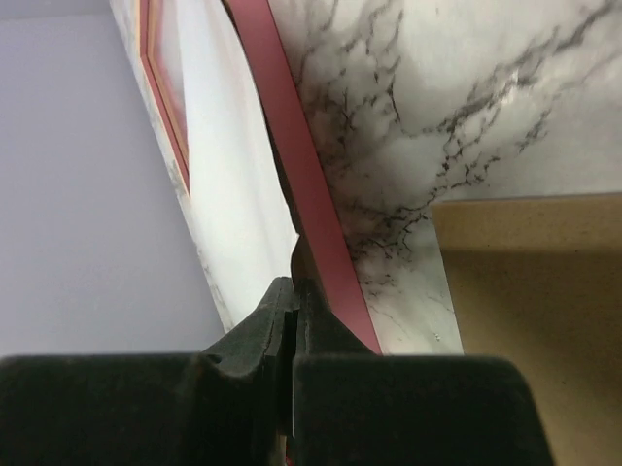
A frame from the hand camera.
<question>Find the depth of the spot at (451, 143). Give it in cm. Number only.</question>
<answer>12.1</answer>
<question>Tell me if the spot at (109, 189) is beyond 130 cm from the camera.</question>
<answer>No.</answer>
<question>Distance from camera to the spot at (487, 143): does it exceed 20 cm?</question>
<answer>No.</answer>
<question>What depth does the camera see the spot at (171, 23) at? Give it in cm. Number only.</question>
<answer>36.3</answer>
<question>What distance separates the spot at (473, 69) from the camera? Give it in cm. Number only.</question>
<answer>10.6</answer>
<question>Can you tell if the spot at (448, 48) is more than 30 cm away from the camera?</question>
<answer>No.</answer>
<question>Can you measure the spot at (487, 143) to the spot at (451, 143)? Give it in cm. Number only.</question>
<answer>1.3</answer>
